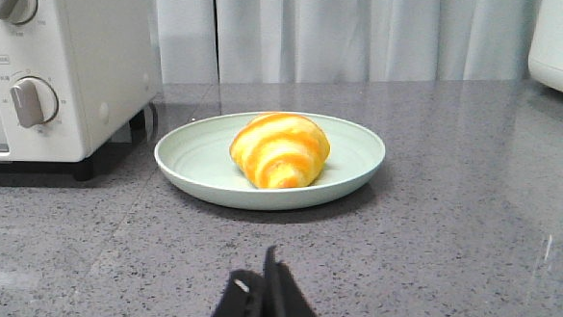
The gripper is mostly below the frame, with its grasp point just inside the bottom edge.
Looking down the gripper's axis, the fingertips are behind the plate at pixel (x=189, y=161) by 31.4cm.
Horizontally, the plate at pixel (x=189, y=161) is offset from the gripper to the left.
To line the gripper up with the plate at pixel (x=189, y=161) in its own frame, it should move 6.3cm left and 7.0cm down.
